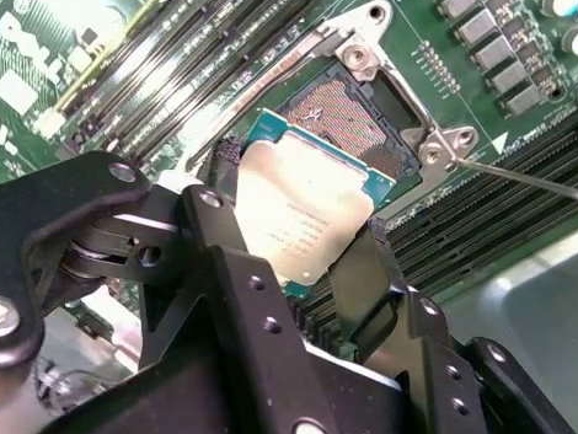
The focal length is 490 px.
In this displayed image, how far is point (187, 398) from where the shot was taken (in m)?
0.065

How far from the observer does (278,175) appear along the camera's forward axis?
141 millimetres

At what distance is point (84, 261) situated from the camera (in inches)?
3.87

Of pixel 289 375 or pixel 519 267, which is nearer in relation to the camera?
pixel 289 375

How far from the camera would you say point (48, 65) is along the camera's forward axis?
17.1cm

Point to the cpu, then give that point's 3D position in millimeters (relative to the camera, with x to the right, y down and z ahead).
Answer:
(296,218), at (2, 1, 148)

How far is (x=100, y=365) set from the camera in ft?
0.884

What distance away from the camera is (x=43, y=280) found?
0.283 ft

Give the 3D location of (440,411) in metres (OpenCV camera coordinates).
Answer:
(0.025, 0.033, 0.082)

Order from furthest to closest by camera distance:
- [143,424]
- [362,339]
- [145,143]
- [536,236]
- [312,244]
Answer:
[536,236]
[145,143]
[312,244]
[362,339]
[143,424]

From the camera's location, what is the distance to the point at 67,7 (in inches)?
6.36

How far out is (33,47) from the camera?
0.168m

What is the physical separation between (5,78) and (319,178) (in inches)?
4.87

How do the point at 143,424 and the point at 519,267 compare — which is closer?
the point at 143,424

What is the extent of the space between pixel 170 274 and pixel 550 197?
0.504 feet

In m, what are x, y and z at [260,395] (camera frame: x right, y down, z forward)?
(-0.004, 0.024, 0.064)

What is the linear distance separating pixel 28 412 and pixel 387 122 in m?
0.149
